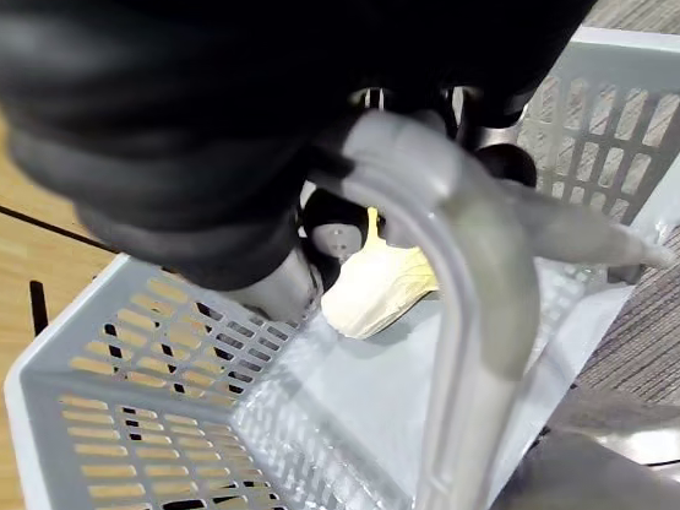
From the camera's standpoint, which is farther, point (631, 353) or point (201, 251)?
point (631, 353)

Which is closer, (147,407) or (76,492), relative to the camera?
(76,492)

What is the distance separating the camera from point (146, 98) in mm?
44

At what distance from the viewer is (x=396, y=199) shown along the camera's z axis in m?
0.061

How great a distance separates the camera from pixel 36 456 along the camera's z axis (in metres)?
0.202

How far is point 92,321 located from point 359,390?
0.223 metres

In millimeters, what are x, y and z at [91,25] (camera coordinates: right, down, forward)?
(-27, -25, 39)

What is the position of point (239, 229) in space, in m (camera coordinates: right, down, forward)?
(-0.018, -0.005, 0.067)

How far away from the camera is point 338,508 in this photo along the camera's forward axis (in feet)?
0.950

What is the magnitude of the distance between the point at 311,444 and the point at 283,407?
40 millimetres

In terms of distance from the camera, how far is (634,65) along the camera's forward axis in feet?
0.607

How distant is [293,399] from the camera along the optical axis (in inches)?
13.39

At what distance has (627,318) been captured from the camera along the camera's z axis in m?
0.520

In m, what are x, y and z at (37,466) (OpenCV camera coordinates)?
(-0.167, 0.117, 0.199)

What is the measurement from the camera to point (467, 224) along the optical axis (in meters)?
0.058

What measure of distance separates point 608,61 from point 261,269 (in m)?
0.219

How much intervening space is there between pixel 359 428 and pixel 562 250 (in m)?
0.280

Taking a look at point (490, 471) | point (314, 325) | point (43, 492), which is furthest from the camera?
point (314, 325)

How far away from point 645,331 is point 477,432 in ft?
1.914

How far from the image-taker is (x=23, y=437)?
0.210 m

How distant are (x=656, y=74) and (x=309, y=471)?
1.152 ft

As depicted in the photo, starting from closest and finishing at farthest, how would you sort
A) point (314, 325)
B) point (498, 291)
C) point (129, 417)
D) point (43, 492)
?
point (498, 291) → point (43, 492) → point (129, 417) → point (314, 325)

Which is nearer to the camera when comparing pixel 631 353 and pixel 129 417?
pixel 129 417
